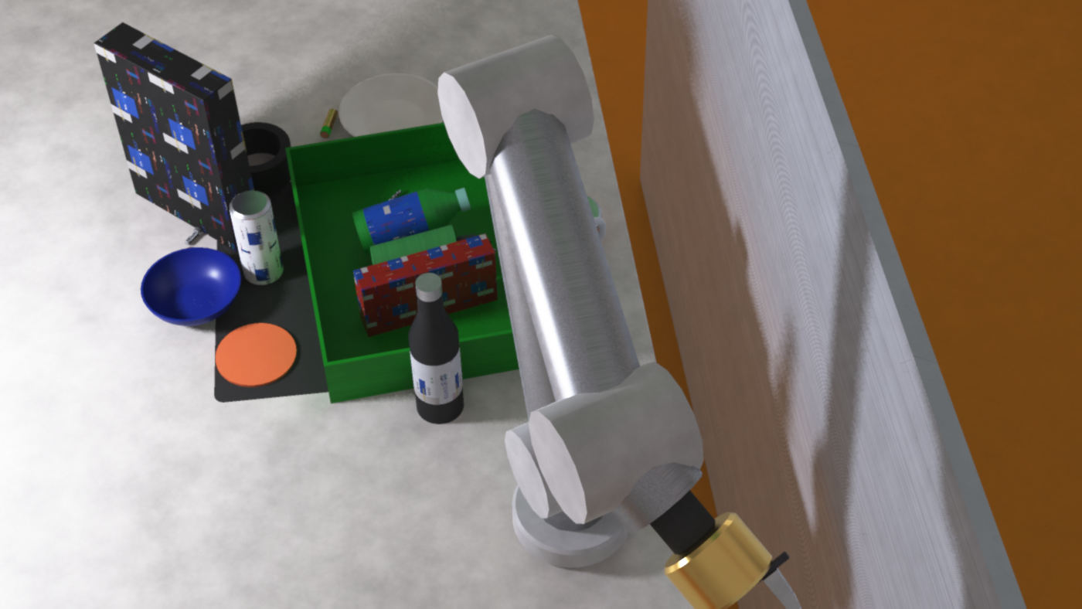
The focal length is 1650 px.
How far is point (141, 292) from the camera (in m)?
2.158
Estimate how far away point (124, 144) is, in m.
2.258
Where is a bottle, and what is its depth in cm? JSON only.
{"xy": [408, 216], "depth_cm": 218.9}
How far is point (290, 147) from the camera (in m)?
2.284
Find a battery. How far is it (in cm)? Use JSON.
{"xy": [328, 123], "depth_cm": 240.7}
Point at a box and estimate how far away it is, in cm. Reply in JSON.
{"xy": [176, 130], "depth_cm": 214.1}
